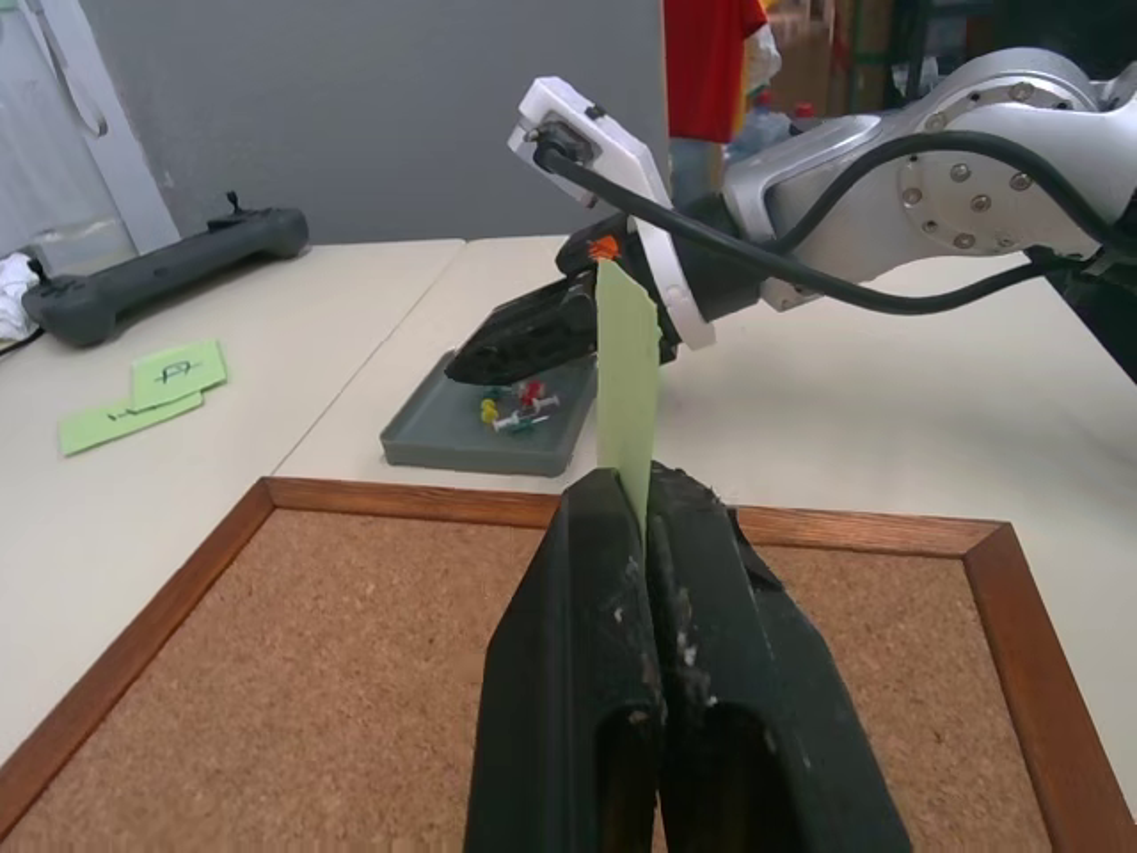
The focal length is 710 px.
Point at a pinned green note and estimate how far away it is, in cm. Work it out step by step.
Location: (164, 377)
Edges: (132, 387), (222, 360)
Apparent span = √((222 − 132)² + (387 − 360)²) = 94 px
Actual span ≈ 5.7 cm
Depth = focal length × actual span / apparent span = 710 × 5.7 / 94 = 43.1 cm
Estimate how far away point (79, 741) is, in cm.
21.1
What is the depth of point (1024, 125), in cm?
20.8
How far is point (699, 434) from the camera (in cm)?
31.9
